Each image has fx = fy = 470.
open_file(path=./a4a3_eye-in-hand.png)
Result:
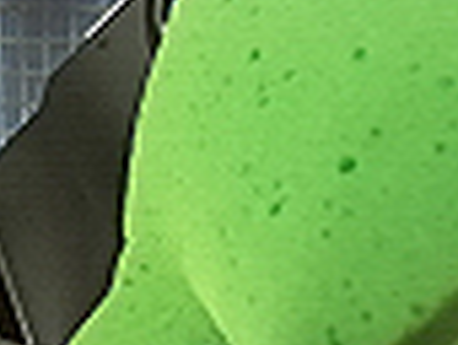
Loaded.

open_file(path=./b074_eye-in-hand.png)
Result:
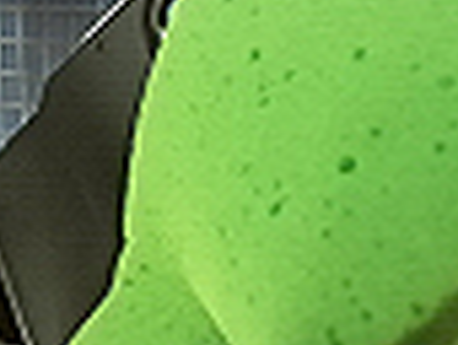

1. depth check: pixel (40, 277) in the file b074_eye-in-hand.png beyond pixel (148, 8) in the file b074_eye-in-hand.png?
yes
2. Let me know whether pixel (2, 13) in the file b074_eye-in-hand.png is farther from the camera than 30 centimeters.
yes
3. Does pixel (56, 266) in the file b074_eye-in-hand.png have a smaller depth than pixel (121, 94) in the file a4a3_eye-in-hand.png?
no
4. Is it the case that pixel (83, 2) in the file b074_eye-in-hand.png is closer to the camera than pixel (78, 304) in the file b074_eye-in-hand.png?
no
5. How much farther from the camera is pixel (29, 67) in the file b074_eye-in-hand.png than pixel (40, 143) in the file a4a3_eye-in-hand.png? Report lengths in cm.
26.4 centimeters
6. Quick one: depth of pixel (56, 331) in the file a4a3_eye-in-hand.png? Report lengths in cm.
45.7 centimeters
